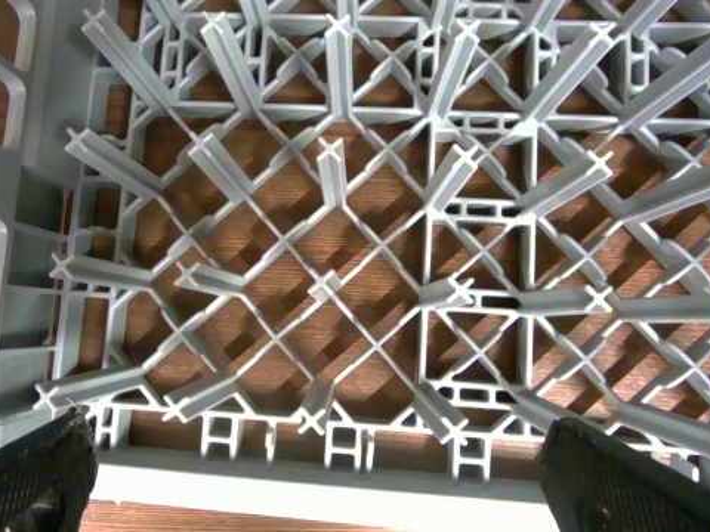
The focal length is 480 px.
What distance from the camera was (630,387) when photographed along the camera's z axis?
0.268 m

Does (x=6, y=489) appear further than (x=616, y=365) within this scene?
No

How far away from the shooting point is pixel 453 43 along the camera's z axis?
20.1cm

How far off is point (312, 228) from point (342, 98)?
0.074 meters

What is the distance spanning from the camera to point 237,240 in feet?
0.914

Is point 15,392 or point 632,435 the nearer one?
point 15,392

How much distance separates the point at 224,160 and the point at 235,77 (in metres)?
0.053

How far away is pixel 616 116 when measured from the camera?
0.271 meters

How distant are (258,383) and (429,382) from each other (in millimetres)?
95

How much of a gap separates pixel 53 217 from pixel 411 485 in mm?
243

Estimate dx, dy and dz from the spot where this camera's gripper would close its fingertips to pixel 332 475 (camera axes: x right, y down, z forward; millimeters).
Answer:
(-5, 73, 152)

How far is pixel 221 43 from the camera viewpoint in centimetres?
20.6

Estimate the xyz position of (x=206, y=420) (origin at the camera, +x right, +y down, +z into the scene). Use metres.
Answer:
(-0.080, 0.083, 0.253)

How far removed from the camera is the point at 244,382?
10.59 inches

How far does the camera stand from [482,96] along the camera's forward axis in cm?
28.1

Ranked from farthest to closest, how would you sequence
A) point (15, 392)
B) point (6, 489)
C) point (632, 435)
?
1. point (632, 435)
2. point (15, 392)
3. point (6, 489)

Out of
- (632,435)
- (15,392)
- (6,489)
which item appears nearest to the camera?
(6,489)

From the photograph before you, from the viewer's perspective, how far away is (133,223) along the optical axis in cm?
27.2

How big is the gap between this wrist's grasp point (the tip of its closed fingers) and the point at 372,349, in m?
0.166

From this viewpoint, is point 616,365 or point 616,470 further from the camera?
point 616,365

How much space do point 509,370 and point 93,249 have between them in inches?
9.59

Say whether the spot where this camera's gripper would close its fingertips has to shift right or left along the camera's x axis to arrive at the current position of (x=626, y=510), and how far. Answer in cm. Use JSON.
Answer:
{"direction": "right", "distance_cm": 4.8}

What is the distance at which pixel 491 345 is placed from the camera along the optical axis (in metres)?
0.265

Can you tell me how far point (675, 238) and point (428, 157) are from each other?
14.3 cm

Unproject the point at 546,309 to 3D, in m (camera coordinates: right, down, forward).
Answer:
(0.087, 0.020, 0.225)

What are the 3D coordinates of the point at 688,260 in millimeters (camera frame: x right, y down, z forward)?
(171, -3, 259)

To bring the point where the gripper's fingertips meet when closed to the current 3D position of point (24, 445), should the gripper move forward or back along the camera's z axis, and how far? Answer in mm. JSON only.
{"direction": "back", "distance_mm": 23}
